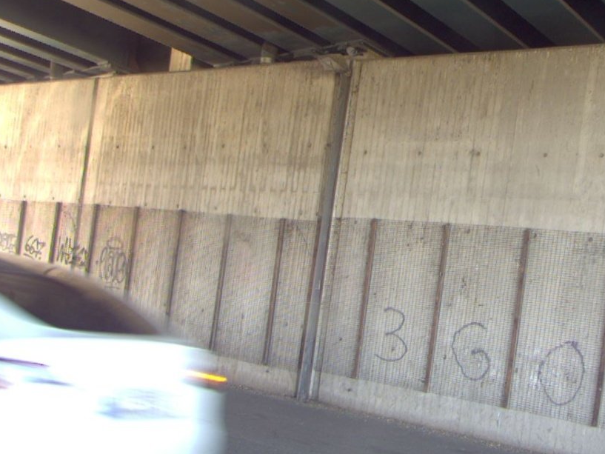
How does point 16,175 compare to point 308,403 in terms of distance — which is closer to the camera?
point 308,403

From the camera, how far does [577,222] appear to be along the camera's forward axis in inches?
310

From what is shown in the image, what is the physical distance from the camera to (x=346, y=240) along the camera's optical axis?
32.2ft

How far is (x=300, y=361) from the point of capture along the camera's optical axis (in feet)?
32.6

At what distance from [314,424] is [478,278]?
2.53 m

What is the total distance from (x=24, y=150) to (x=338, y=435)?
9600mm

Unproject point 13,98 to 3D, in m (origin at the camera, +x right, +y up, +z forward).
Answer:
(-5.41, 2.29, 15.26)

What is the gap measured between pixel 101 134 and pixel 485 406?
846 cm

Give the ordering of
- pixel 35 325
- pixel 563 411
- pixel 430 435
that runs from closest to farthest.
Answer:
pixel 35 325 → pixel 563 411 → pixel 430 435

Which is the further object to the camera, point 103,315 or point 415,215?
point 415,215

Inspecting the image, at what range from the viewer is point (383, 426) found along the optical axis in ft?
27.5

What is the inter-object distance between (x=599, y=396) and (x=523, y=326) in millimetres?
1151

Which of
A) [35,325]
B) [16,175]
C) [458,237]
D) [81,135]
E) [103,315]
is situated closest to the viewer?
[35,325]

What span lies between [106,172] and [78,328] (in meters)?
9.70

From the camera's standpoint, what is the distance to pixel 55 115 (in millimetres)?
14341

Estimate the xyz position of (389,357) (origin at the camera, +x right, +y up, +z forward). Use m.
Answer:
(1.10, -1.58, 9.09)

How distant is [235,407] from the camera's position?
449cm

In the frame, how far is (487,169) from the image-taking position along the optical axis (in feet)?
28.4

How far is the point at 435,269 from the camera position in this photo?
29.1 feet

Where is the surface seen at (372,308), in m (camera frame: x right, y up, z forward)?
(0.92, -1.01, 9.36)

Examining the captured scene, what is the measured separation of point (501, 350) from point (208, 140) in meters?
5.77

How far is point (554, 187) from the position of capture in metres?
8.10

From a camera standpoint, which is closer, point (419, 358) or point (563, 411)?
point (563, 411)
